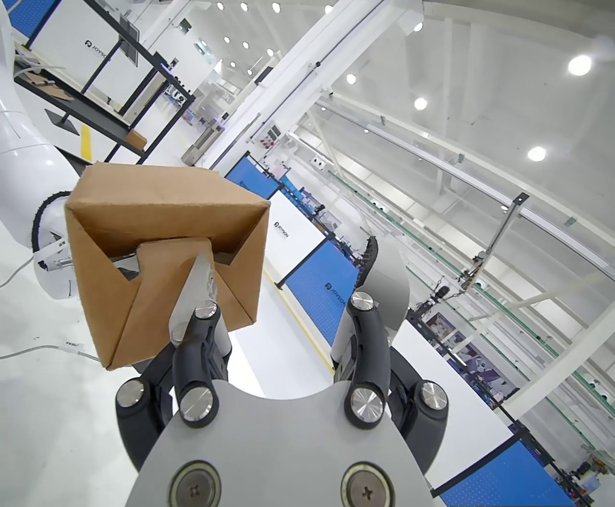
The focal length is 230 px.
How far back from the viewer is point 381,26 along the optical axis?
340.9cm

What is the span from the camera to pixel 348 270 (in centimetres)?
286.2

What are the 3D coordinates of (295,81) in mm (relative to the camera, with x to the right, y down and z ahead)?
(61, -2553, 3561)

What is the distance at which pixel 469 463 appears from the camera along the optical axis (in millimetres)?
1844

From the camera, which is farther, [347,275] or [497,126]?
[497,126]

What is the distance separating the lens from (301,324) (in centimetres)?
288.9

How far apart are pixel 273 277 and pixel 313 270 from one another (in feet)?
1.952

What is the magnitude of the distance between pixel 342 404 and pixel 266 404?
20mm

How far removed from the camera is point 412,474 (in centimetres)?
4.7

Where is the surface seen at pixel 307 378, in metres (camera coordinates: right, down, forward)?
(0.145, 1.205, 2.111)

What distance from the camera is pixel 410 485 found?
4.6 centimetres

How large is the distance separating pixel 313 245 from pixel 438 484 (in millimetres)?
2725

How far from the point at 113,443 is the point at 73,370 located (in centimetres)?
11.7

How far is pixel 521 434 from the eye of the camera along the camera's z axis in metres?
1.731

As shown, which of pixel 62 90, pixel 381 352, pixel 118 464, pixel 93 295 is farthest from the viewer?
pixel 62 90

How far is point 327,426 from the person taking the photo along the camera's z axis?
0.056m

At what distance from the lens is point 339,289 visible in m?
2.848

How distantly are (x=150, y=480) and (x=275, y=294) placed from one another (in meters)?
2.990

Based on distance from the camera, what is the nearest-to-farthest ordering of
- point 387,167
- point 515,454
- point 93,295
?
point 93,295, point 515,454, point 387,167

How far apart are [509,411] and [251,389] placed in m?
2.671

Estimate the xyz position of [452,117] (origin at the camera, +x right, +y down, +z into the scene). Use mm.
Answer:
(2809, -2236, 3837)

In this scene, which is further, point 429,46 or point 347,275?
point 429,46

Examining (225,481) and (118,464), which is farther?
(118,464)
